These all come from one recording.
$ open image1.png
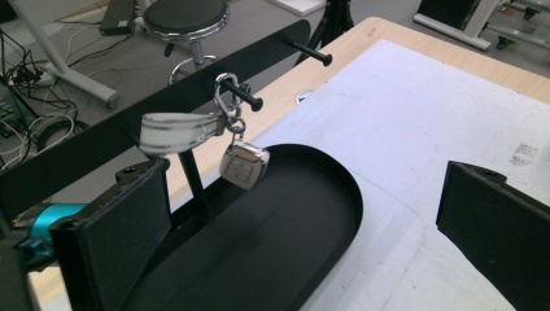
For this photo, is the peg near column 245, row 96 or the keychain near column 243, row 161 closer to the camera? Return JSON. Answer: {"answer": "peg"}
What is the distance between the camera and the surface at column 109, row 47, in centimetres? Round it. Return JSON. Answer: {"answer_cm": 169}
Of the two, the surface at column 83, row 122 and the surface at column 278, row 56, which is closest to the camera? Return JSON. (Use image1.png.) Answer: {"answer": "surface at column 278, row 56"}
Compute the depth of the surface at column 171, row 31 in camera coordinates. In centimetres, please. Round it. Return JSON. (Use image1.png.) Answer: {"answer_cm": 98}
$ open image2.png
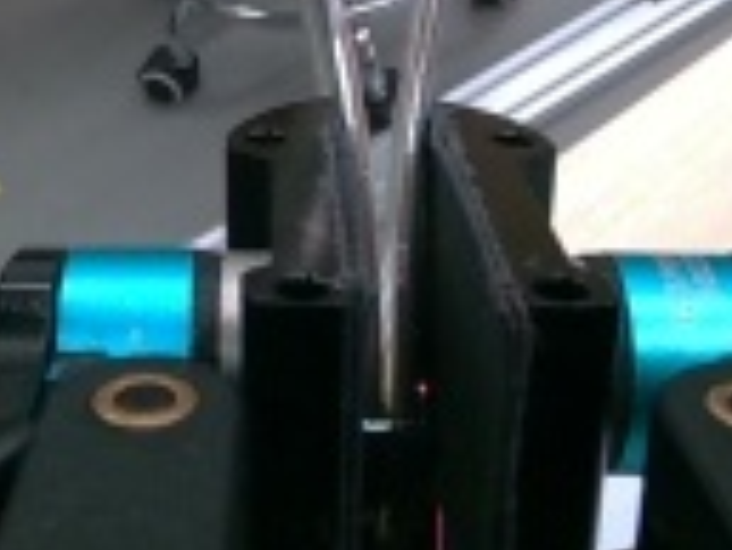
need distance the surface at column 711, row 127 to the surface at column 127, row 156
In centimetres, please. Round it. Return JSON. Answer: {"answer_cm": 93}
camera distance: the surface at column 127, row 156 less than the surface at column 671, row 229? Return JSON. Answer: {"answer": false}
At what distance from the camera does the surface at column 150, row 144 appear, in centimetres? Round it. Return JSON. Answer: {"answer_cm": 128}
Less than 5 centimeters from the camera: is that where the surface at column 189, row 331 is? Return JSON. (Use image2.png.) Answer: {"answer": false}
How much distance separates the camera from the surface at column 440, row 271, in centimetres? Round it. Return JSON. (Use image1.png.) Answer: {"answer_cm": 29}
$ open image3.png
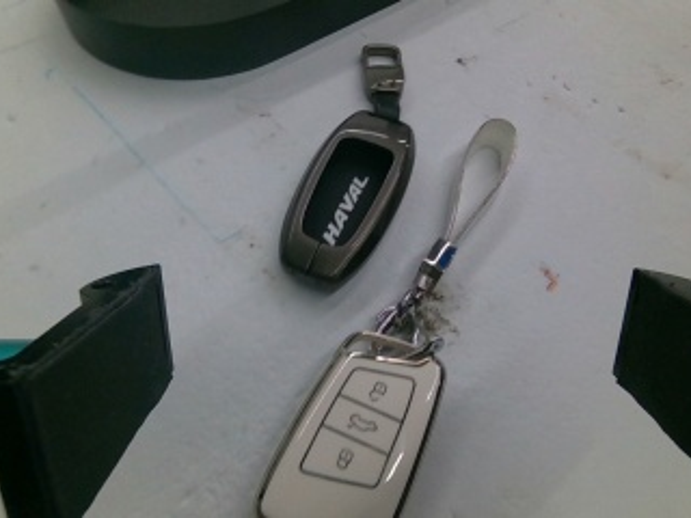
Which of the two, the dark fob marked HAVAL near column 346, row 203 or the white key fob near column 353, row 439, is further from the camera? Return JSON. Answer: {"answer": "dark fob marked HAVAL"}
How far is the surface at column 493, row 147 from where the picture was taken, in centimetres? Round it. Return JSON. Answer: {"answer_cm": 23}
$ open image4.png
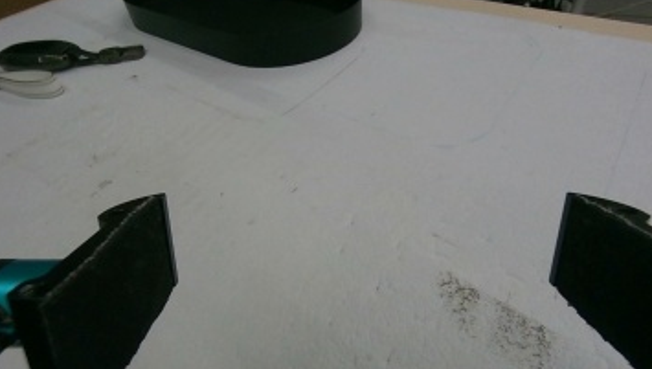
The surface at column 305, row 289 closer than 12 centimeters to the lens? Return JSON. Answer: {"answer": false}
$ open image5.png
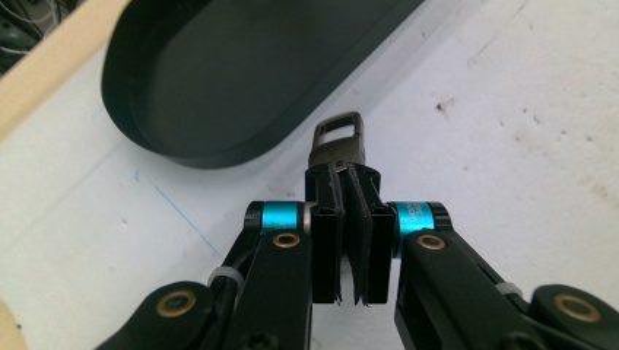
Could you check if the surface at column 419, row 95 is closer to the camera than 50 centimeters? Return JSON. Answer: {"answer": true}
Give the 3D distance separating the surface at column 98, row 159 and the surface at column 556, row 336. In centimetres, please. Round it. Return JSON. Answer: {"answer_cm": 28}
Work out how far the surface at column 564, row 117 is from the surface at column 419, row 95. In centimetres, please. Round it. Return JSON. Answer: {"answer_cm": 9}
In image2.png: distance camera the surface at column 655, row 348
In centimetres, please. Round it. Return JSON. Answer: {"answer_cm": 8}
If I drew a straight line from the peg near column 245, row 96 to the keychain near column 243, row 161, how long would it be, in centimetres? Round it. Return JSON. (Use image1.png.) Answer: {"answer_cm": 8}
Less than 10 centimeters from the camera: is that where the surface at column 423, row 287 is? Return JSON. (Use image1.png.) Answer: {"answer": false}
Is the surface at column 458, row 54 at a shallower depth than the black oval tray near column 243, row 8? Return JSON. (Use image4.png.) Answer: {"answer": true}
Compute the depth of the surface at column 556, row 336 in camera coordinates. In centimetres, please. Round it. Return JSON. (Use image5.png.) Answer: {"answer_cm": 5}
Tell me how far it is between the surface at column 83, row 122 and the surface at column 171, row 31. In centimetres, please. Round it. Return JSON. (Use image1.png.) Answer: {"answer_cm": 67}
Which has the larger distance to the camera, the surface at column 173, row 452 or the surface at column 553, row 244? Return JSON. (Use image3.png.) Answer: {"answer": "surface at column 553, row 244"}
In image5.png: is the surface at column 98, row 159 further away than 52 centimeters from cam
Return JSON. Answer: {"answer": false}
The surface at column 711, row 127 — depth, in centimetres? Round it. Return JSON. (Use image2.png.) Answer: {"answer_cm": 43}
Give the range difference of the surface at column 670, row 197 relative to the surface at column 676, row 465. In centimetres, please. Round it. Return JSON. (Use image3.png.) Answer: {"answer_cm": 6}
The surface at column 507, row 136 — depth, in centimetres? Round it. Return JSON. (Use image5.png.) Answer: {"answer_cm": 20}
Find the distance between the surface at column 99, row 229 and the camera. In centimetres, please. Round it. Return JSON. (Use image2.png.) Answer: {"answer_cm": 123}
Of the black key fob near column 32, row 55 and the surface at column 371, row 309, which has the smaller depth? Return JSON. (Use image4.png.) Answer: {"answer": "surface at column 371, row 309"}
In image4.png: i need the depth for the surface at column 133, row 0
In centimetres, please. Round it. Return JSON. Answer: {"answer_cm": 46}
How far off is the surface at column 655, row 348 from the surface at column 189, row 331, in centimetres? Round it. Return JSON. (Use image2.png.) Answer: {"answer_cm": 3}
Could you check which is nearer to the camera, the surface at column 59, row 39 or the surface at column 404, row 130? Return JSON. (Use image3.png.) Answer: {"answer": "surface at column 404, row 130"}
